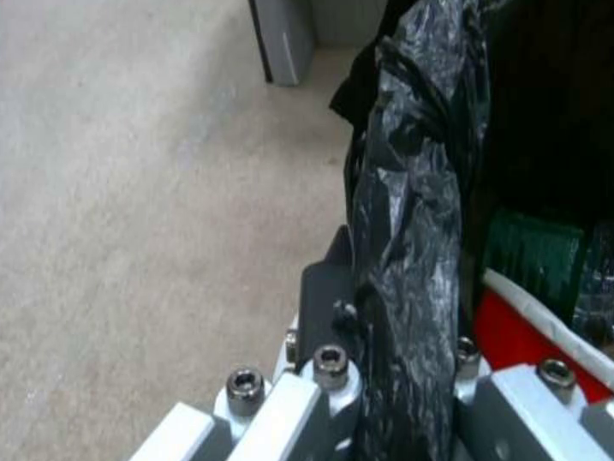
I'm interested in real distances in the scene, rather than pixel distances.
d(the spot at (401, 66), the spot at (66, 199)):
78 centimetres
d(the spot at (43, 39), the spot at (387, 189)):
132 centimetres
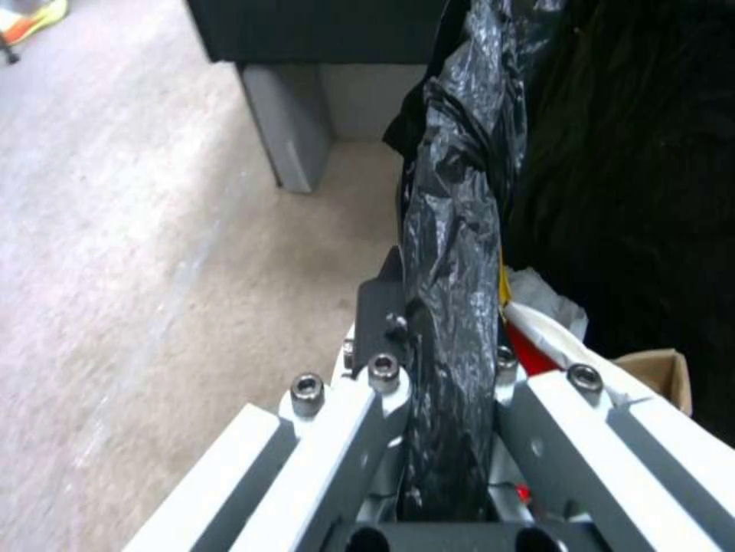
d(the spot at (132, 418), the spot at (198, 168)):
38 centimetres
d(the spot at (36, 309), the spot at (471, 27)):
77 centimetres
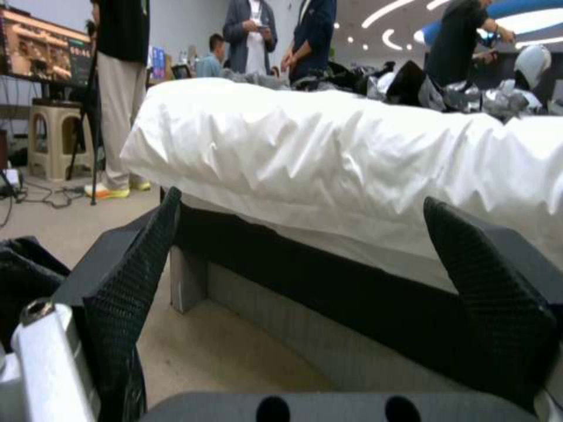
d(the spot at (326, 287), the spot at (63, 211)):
168 centimetres
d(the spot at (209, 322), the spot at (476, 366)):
70 centimetres
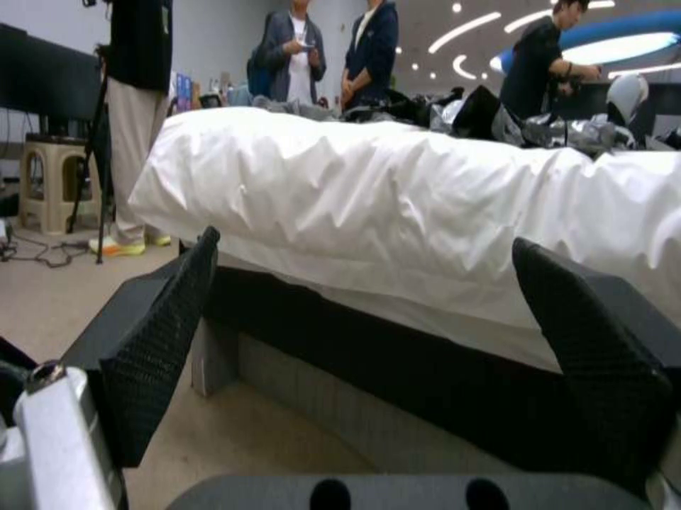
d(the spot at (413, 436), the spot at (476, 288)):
29 centimetres
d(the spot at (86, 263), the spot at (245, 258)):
150 centimetres
